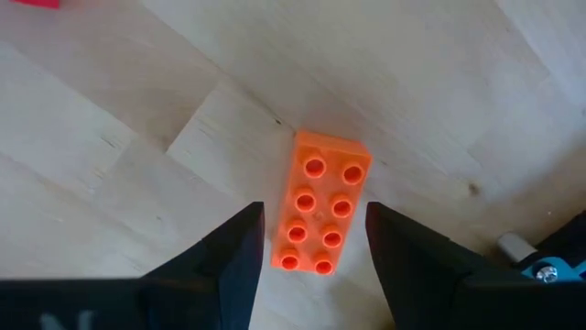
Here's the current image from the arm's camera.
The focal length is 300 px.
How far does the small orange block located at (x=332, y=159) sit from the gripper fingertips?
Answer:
0.028 meters away.
